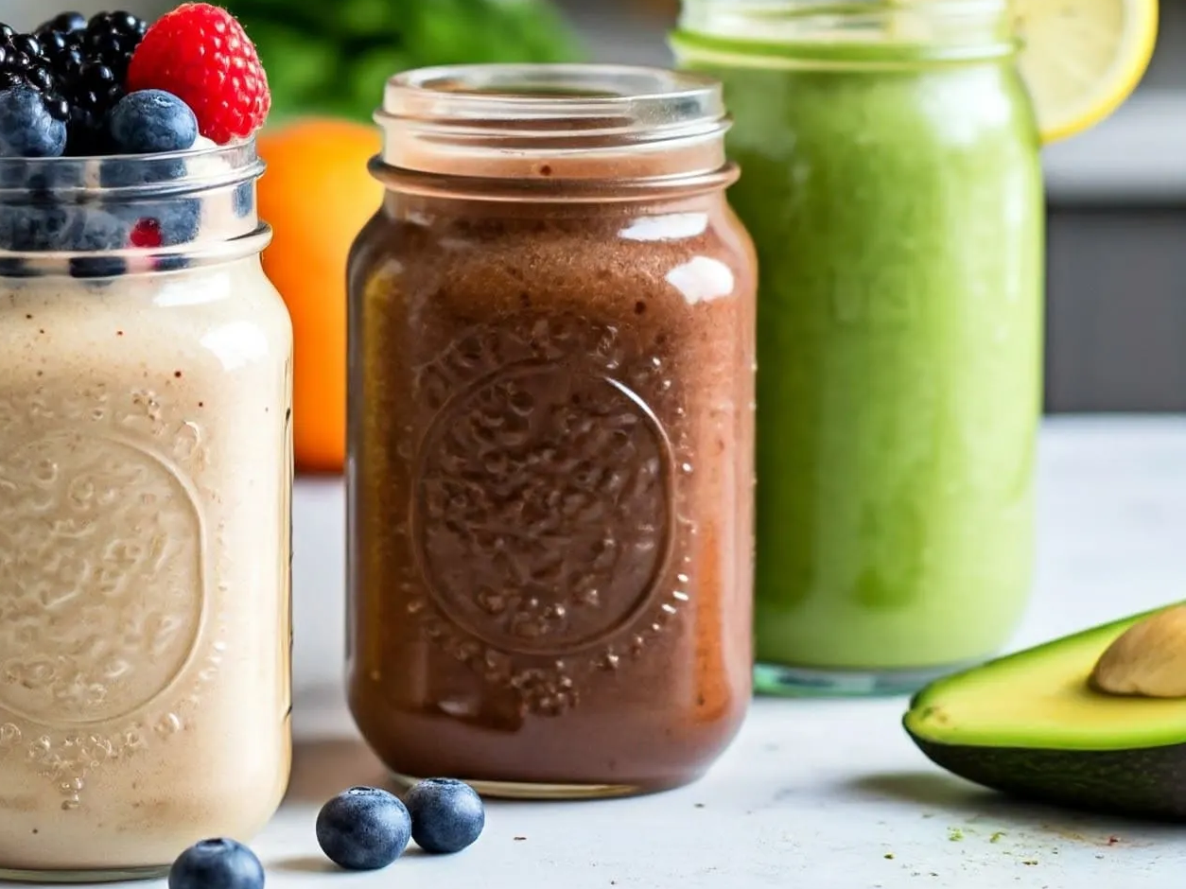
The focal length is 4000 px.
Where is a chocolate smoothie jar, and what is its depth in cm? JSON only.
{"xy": [551, 434], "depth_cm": 68.6}
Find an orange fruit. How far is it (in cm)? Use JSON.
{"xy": [313, 263], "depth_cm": 88.1}
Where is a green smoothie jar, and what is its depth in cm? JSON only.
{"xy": [882, 298], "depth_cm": 74.1}
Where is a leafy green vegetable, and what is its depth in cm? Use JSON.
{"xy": [369, 17], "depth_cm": 124.3}
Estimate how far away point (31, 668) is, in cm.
65.6
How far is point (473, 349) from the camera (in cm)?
68.6
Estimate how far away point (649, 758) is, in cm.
69.5
